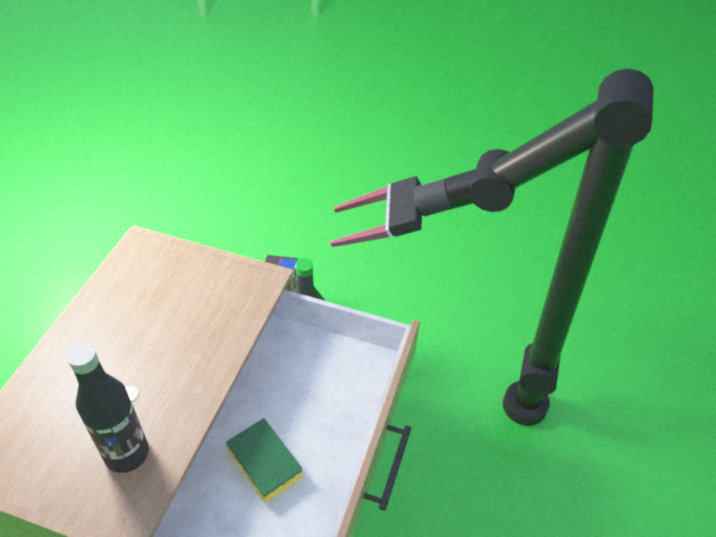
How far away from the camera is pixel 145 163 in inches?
71.74

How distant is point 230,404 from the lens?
43.25 inches

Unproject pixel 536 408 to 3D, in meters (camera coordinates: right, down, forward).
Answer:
(0.344, 0.269, 1.329)

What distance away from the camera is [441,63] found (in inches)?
86.39

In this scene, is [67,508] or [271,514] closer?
[67,508]

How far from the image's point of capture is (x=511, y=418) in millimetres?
1344

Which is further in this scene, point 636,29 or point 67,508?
point 636,29

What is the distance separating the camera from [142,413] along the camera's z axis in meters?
0.970

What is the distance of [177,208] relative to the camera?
1.714 metres

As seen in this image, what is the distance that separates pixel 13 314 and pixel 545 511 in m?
1.152

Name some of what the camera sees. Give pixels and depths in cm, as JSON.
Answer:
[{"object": "sponge", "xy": [265, 460], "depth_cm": 100.6}]

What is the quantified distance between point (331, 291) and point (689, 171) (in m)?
1.063

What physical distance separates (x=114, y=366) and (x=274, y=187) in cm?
84.8

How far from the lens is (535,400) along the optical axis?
1304 mm

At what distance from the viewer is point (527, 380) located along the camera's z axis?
49.01 inches

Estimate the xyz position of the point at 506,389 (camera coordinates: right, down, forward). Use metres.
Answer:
(0.299, 0.245, 1.396)

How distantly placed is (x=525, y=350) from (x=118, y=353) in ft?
2.353

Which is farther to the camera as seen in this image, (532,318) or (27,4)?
(27,4)
